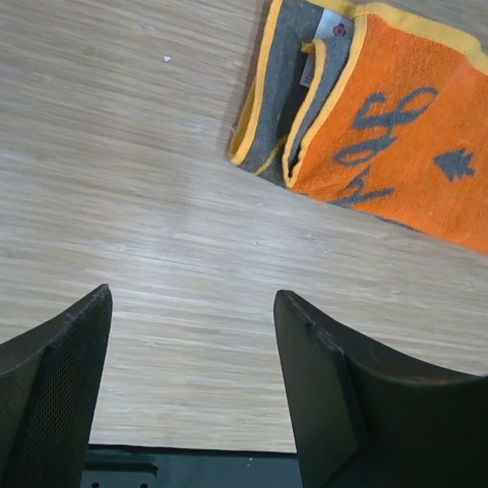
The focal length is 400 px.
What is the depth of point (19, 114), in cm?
24.3
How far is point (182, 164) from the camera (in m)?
0.272
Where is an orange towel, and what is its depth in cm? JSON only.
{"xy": [418, 153], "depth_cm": 29.5}
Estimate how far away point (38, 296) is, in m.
0.279
